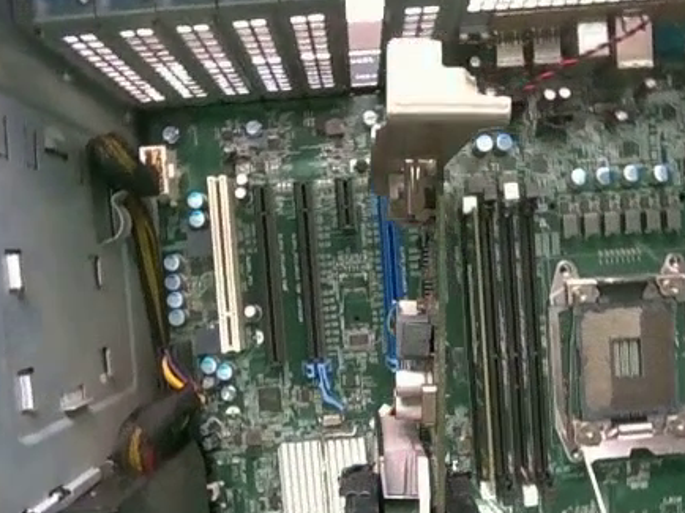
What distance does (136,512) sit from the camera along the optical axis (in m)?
0.22

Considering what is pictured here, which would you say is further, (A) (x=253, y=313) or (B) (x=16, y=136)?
(A) (x=253, y=313)

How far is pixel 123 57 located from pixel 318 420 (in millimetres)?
186

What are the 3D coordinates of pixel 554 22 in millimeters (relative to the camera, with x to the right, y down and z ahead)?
(98, -107, 289)

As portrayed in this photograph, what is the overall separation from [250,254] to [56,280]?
10.6 centimetres

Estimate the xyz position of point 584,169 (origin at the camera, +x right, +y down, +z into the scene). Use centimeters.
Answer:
(12.2, -4.4, 31.2)

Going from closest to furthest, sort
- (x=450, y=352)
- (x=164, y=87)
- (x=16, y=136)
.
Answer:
1. (x=16, y=136)
2. (x=164, y=87)
3. (x=450, y=352)

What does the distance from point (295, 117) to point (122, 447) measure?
17.5cm

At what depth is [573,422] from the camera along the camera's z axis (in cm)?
30.4

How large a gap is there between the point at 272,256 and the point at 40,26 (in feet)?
0.46

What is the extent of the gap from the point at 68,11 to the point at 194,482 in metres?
0.20

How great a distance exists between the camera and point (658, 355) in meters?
0.30

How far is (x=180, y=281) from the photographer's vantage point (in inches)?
12.32

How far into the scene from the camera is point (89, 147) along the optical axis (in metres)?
0.26

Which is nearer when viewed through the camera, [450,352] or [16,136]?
[16,136]

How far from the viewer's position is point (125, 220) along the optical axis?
278 mm

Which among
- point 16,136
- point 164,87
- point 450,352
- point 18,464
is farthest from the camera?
point 450,352

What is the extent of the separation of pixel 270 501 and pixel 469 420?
0.359 ft

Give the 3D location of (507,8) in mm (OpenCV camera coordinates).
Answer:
(72, -107, 275)

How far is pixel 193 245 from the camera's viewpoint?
31.4 centimetres

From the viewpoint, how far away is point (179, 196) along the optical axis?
31.7cm

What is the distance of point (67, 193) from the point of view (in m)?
0.24
